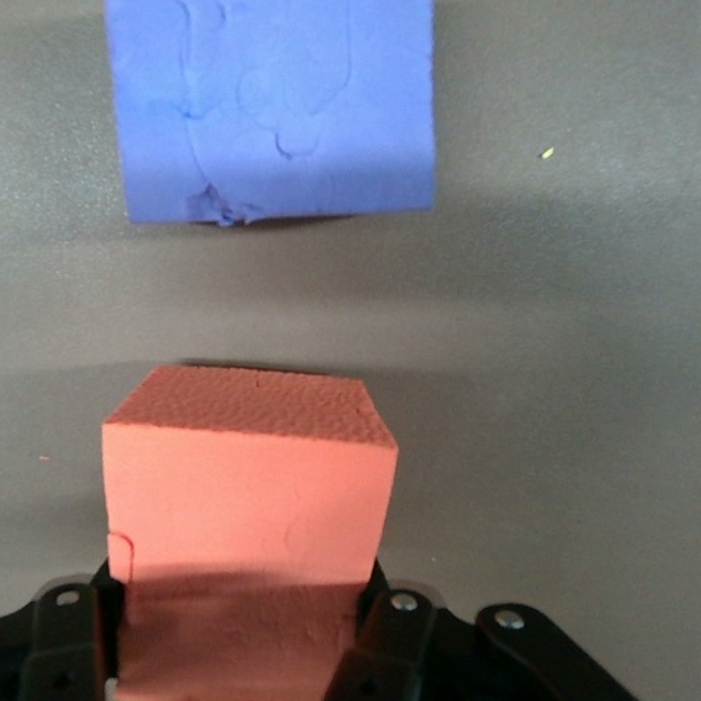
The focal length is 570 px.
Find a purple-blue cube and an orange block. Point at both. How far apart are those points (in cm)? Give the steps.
Purple-blue cube: pixel (272, 102), depth ≈ 10.8 cm
Orange block: pixel (250, 482), depth ≈ 11.4 cm
Offset in the image plane ≈ 7.4 cm
Depth offset = 11.4 - 10.8 = 0.6 cm
Straight-line distance = √(offset in the image plane² + depth offset²) = √(7.4² + 0.6²) = 7.4 cm
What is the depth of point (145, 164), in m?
0.11
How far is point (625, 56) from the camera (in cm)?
15.9
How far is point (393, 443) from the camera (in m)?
0.12
